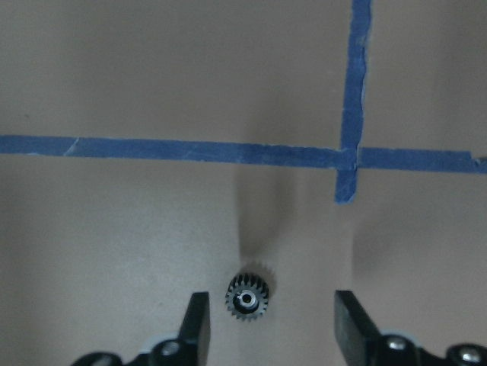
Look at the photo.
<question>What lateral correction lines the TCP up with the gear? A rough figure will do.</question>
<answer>0.01 m to the left</answer>
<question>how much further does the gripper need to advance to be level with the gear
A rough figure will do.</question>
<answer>0.02 m</answer>
